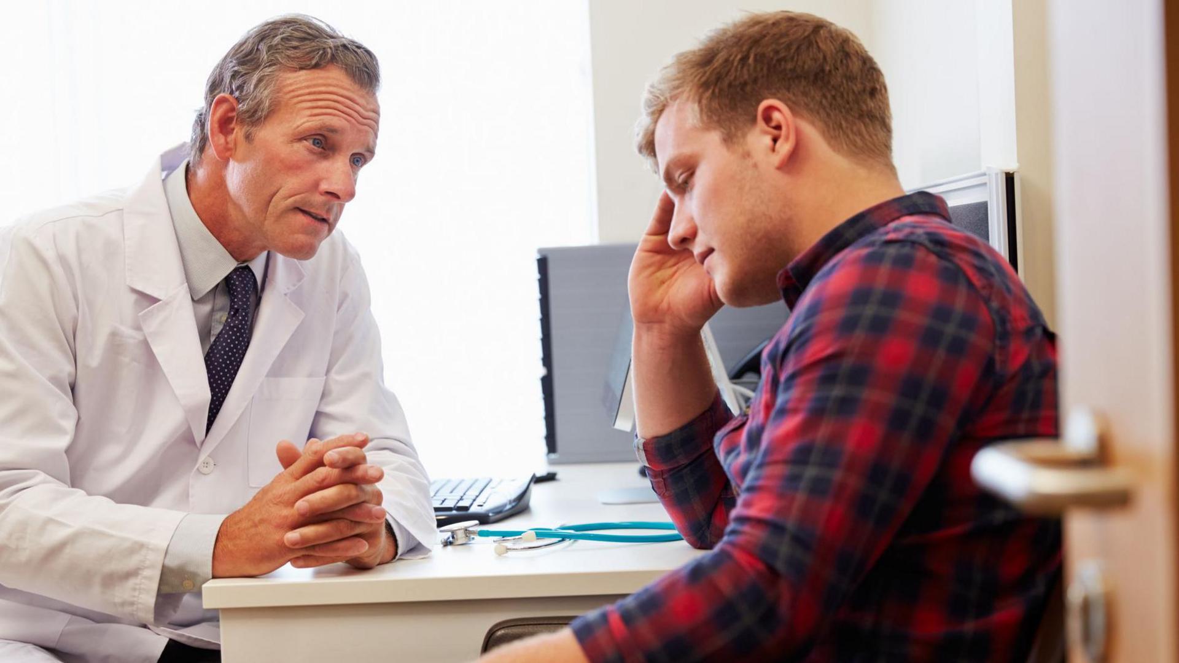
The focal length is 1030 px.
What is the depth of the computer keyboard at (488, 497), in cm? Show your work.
Edges: (431, 501), (531, 493)
Actual span ≈ 15.3 cm
Span in pixels = √((531 − 431)² + (501 − 493)²) = 100 px
Depth = focal length × actual span / span in pixels = 1030 × 15.3 / 100 = 157.6 cm
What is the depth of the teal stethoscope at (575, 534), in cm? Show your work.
Edges: (442, 537), (682, 537)
Actual span ≈ 29.5 cm
Span in pixels = 682 − 442 = 240 px
Depth = focal length × actual span / span in pixels = 1030 × 29.5 / 240 = 126.6 cm
